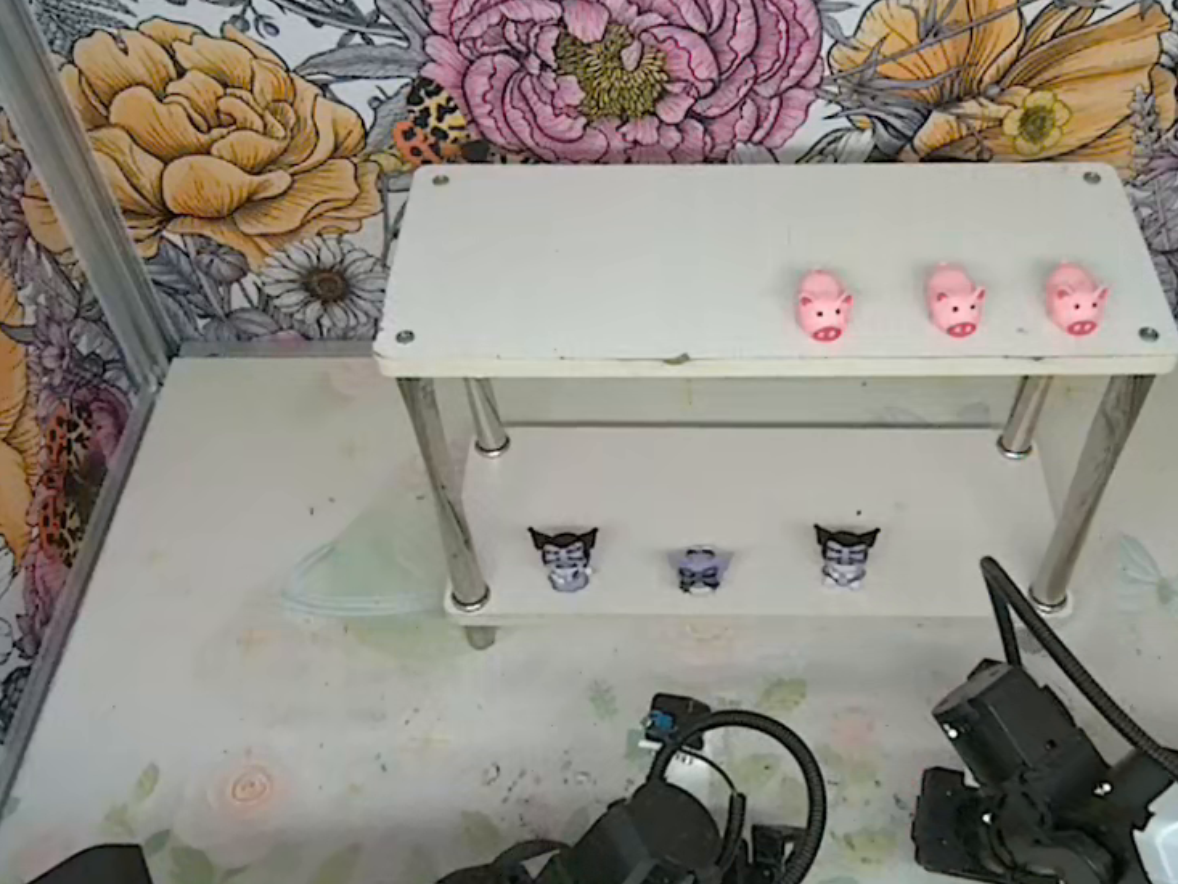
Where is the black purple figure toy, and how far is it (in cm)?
(844, 555), 94.2 cm
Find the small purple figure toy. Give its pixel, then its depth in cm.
(698, 572), 94.0 cm
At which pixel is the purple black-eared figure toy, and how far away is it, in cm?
(568, 568), 94.2 cm
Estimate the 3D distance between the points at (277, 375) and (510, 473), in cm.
27.9
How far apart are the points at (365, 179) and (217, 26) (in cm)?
17.8
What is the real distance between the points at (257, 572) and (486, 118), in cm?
44.0
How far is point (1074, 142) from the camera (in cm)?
109.5
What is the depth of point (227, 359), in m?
1.251
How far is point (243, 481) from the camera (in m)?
1.121
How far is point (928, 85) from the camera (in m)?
1.051
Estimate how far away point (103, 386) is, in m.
1.169
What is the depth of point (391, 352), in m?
0.745
